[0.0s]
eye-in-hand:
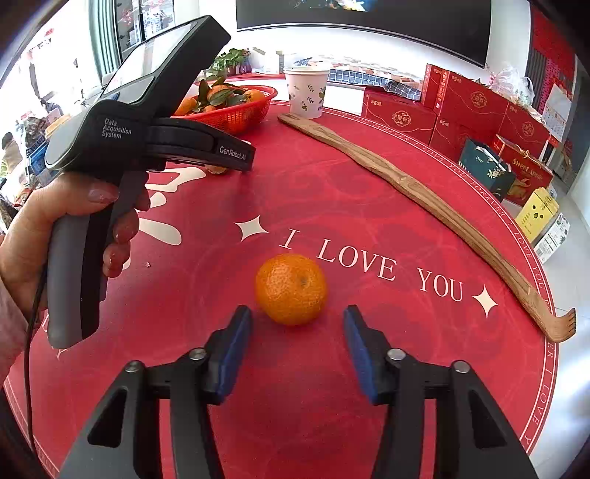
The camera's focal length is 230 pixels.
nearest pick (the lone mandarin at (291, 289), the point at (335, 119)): The lone mandarin at (291, 289)
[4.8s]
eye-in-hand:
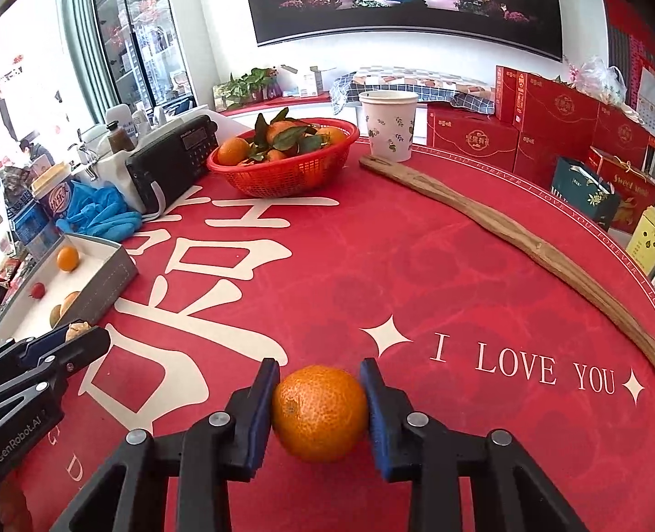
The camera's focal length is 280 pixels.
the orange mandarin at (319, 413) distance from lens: 8.1 cm
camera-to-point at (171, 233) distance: 27.3 cm
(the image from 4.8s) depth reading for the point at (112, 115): 25.1 cm
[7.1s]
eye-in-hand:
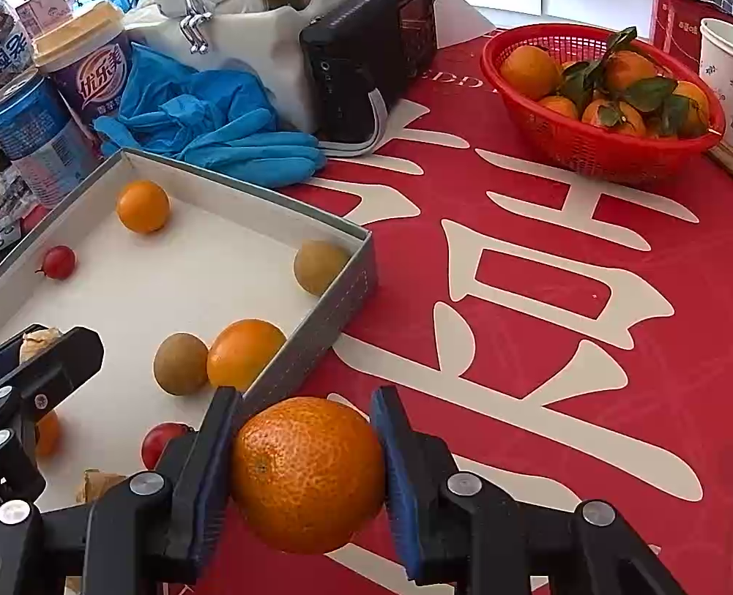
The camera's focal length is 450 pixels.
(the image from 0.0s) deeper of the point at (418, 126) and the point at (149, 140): The point at (418, 126)
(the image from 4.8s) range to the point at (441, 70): 129.5 cm
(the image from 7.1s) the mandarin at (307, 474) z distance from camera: 8.6 cm
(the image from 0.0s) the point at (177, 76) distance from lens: 7.6 cm
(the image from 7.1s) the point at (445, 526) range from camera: 7.3 cm
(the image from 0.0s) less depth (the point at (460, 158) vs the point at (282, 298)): The point at (282, 298)
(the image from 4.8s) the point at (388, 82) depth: 118.4 cm
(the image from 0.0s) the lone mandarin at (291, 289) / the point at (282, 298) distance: 0.6 cm
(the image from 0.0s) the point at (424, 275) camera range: 14.3 cm
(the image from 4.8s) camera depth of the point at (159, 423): 12.3 cm
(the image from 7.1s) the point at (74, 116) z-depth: 29.2 cm
